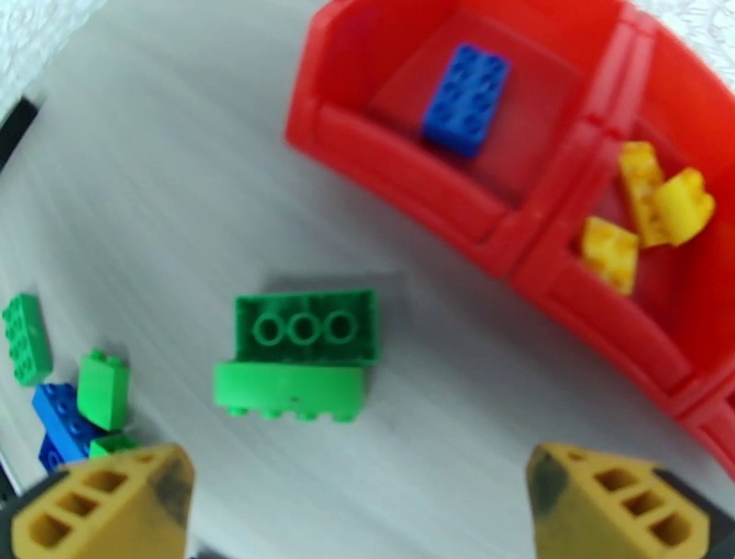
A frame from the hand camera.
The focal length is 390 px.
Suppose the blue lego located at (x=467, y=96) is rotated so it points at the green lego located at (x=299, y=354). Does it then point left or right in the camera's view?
left
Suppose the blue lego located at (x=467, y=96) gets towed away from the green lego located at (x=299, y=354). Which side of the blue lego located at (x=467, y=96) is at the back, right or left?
left
